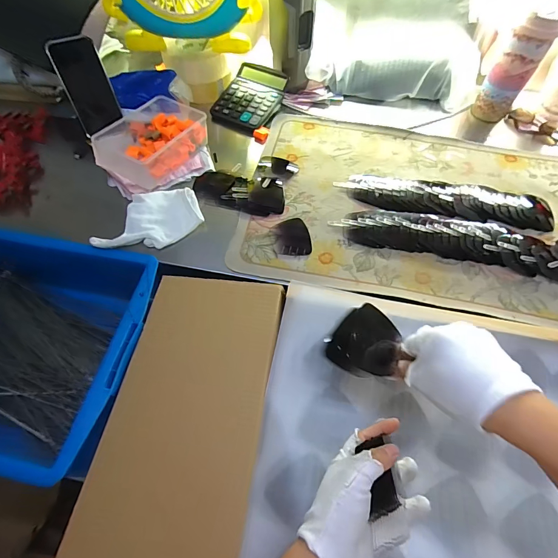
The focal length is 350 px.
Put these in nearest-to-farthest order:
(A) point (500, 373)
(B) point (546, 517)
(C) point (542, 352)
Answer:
1. (A) point (500, 373)
2. (B) point (546, 517)
3. (C) point (542, 352)

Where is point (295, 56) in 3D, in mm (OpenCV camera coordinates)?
(34, -450, 699)

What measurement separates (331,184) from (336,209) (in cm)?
5.8

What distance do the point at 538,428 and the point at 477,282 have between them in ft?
1.009

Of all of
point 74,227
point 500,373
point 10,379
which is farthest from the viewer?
point 74,227

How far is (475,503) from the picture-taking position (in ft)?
1.238

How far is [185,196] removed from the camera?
57.3 centimetres

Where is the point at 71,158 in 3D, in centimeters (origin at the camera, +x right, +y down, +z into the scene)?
(-39.8, -23.2, 66.6)

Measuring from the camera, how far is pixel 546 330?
1.501 ft

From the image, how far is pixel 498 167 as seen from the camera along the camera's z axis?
0.649 metres

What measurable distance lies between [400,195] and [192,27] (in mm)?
499

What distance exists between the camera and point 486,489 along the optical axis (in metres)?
0.384

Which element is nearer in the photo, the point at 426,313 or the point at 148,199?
the point at 426,313

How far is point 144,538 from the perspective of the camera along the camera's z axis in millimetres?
371

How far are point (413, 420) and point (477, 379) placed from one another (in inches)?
6.62

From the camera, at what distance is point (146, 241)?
538mm

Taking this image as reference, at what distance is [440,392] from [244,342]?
0.248 meters

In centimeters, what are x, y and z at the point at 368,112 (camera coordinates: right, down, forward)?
(20.4, -38.0, 79.0)

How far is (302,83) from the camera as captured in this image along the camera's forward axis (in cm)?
74.7

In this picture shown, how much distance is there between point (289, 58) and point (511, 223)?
0.524 m

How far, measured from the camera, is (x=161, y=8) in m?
0.628

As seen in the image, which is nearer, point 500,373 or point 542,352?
point 500,373
